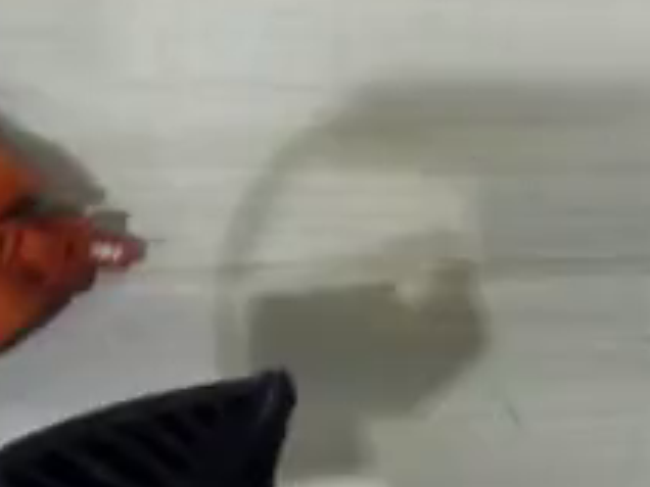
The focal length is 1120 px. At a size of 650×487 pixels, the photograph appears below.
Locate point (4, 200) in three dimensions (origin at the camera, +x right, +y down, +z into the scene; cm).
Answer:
(-8.5, -1.1, 32.6)

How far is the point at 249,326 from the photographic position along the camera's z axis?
356mm

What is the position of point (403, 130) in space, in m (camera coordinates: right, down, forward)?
(0.025, -0.035, 0.351)

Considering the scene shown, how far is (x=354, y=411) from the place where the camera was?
14.03 inches

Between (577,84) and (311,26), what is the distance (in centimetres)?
8.4

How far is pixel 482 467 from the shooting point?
0.356 meters

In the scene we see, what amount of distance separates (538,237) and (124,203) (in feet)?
0.415

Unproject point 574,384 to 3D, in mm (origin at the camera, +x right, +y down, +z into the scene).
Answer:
(80, 46, 353)

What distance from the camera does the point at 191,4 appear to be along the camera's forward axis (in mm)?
352

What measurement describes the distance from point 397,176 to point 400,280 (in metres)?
0.033

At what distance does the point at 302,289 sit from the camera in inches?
13.97

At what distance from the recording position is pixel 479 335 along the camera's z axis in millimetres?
354

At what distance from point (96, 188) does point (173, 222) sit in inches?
0.95

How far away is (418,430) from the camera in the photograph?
0.356 m

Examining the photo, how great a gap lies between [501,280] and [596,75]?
0.072 meters

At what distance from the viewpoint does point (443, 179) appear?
1.154 feet

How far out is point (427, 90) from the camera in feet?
1.150

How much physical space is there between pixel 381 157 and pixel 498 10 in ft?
0.192
